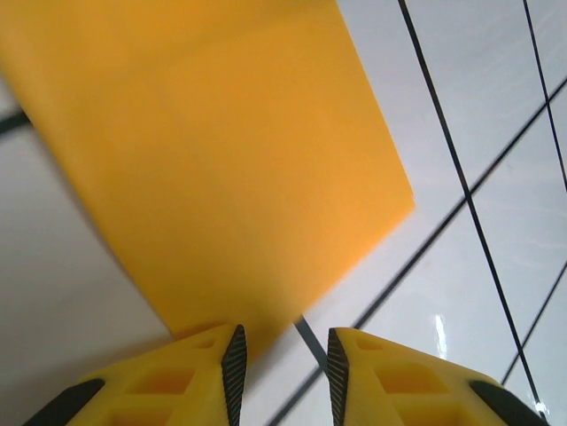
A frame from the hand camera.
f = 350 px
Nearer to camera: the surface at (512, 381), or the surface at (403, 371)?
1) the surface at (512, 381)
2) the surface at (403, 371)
2)
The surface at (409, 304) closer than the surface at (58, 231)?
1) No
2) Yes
1)
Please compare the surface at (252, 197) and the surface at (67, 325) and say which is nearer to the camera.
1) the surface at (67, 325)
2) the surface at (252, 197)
1)
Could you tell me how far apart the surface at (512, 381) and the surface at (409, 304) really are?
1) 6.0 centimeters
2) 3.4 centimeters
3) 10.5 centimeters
3)
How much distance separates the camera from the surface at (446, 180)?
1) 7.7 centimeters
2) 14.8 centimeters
2)
